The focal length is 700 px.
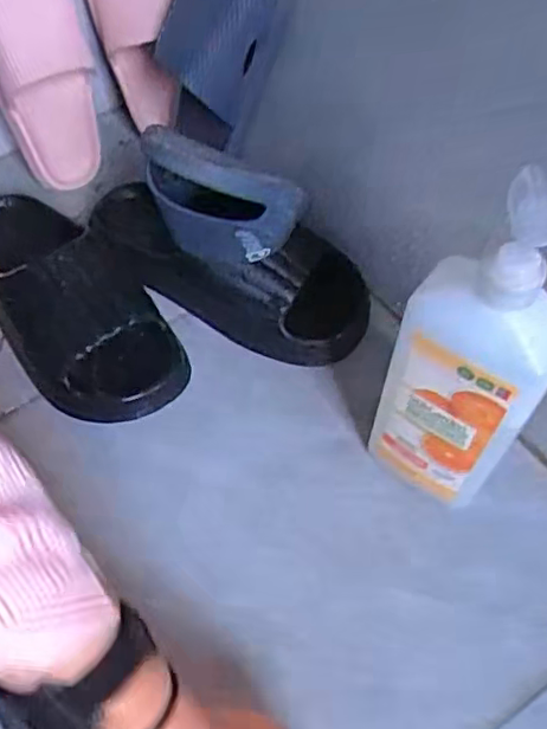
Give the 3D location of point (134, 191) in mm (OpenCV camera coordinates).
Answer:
(-138, -171, 680)

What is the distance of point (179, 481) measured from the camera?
55.1 cm

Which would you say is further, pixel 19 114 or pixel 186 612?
pixel 19 114

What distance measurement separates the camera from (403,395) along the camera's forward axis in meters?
0.469

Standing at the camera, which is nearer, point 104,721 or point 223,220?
point 104,721

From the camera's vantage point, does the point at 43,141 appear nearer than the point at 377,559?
No

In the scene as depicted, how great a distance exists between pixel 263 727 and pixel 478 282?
0.266 m

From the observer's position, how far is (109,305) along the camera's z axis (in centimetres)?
56.6

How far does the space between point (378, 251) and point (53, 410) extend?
1.019ft

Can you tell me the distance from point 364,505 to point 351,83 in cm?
33.6

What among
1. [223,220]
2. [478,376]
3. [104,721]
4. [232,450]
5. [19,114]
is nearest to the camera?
[104,721]

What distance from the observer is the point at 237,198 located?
46.0 centimetres

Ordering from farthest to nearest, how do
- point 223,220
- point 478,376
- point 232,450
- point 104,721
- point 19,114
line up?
1. point 19,114
2. point 232,450
3. point 223,220
4. point 478,376
5. point 104,721

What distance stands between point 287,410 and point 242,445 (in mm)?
49

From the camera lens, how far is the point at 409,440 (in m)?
0.498

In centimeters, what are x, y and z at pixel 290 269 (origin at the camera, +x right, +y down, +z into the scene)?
(1.3, -8.0, 59.5)

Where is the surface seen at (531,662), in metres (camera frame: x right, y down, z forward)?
(0.170, 0.199, 0.487)

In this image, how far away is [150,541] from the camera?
52.1 cm

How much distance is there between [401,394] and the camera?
1.538ft

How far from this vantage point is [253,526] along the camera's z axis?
53.5cm

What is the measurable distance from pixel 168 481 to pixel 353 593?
162mm

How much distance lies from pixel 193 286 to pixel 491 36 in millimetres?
281

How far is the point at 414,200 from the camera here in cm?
56.2
